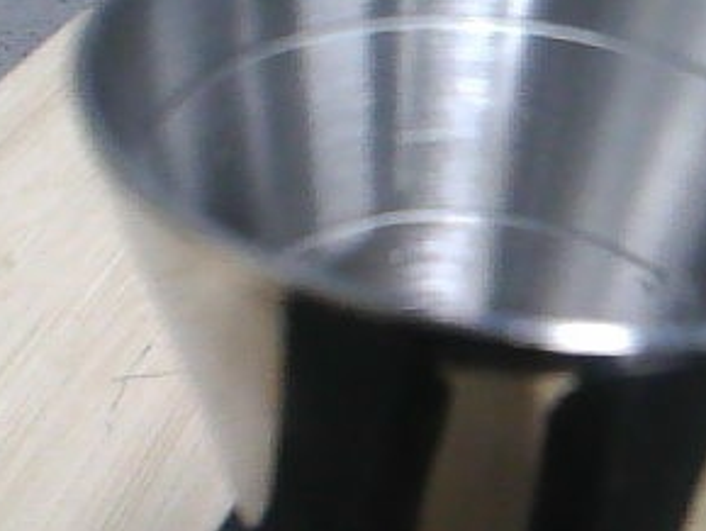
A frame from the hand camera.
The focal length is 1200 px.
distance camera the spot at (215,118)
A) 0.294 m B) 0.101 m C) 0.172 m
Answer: B)
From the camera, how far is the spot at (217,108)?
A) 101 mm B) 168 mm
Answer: A)
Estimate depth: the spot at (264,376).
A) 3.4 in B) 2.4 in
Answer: B)
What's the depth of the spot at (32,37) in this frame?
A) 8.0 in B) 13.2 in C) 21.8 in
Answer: B)
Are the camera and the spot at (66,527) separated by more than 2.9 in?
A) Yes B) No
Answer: A)
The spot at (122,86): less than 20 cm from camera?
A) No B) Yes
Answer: B)
